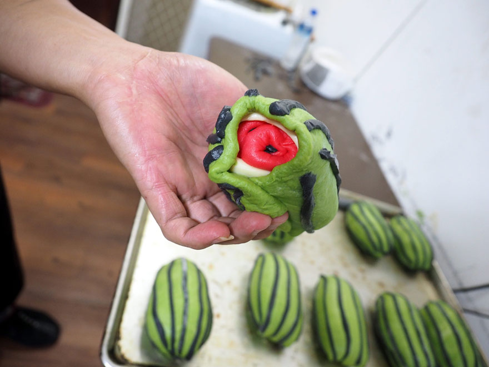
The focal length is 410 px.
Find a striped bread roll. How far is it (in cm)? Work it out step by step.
Pixel: (179, 311)
Edge pixels: (176, 358), (182, 258)
Size in pixels = √((182 - 176)² + (358 - 258)²) = 100 px
Physical size ≈ 10.4 cm
Depth = focal length × physical size / size in pixels = 410 × 10.4 / 100 = 42.6 cm
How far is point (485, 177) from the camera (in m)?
0.56
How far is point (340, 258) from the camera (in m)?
0.57
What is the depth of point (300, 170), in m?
0.34
